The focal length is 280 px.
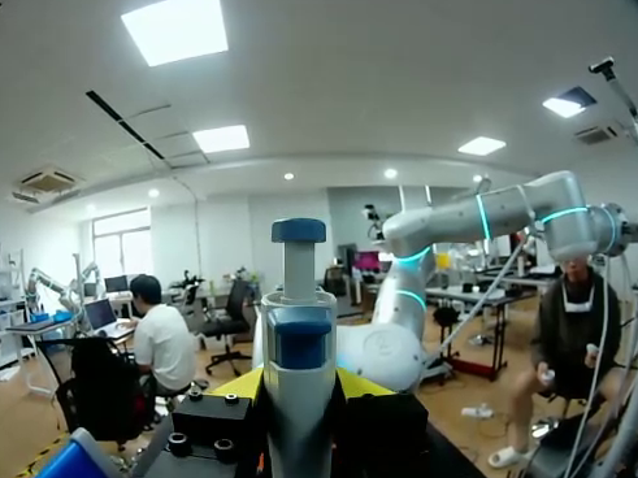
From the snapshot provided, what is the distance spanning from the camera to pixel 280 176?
449.7 centimetres

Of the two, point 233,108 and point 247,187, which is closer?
point 233,108

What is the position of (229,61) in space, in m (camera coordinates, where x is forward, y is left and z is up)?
(1.686, 0.633, 1.358)

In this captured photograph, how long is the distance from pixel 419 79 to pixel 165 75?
7.022ft

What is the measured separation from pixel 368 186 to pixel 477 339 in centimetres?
382.9

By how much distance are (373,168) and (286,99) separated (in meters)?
2.44

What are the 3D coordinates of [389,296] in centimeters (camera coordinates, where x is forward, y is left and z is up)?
(48.4, -12.9, -10.3)

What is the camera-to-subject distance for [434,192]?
19.756ft

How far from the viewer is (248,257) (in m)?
5.06

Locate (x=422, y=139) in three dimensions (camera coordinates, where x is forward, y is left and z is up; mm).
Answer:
(3566, -1485, 1433)

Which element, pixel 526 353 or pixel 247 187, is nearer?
pixel 526 353

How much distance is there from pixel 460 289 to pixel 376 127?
2.11 metres

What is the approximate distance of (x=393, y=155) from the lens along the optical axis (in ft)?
13.51

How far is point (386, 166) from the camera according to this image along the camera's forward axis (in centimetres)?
449.7

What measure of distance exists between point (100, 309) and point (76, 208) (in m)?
3.60

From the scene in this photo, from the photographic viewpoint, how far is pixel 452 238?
564 millimetres

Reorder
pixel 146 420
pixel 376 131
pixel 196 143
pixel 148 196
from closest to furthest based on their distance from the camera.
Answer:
pixel 146 420 → pixel 196 143 → pixel 376 131 → pixel 148 196

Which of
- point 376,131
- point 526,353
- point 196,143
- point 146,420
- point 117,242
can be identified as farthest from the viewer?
point 117,242

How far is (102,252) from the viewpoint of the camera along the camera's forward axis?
14.849 ft

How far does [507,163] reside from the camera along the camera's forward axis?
171.26 inches

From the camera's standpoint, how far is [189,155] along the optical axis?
126.87 inches

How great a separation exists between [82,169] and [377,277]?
5.02 m

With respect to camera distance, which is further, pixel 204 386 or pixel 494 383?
pixel 204 386
